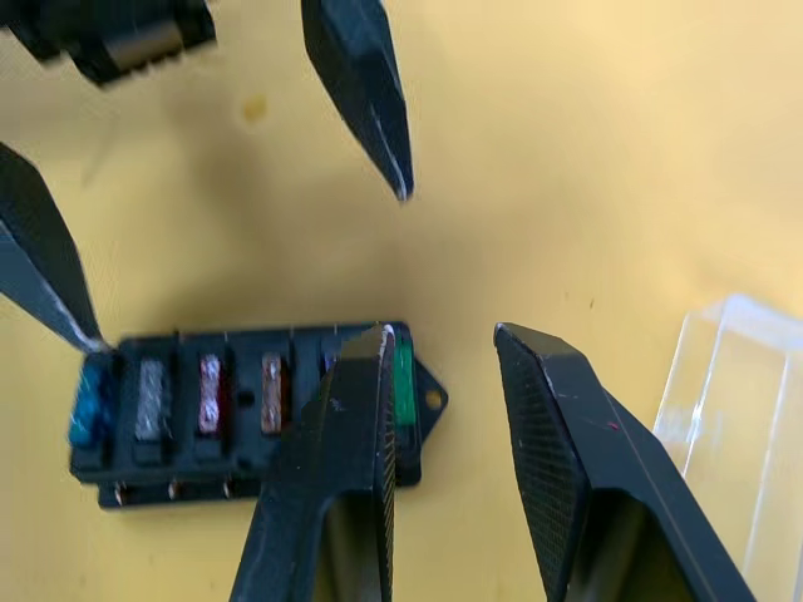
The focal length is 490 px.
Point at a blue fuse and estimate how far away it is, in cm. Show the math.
Position in the image: (90, 420)
Edge pixels: (85, 446), (104, 367)
Size in pixels = sqrt((104 - 85)^2 + (446 - 367)^2) = 81 px
True size ≈ 2.2 cm
Distance = focal length * true size / size in pixels = 490 * 2.2 / 81 = 13.3 cm
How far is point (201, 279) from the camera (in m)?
0.17
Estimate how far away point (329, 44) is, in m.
0.12
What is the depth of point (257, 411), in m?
0.14
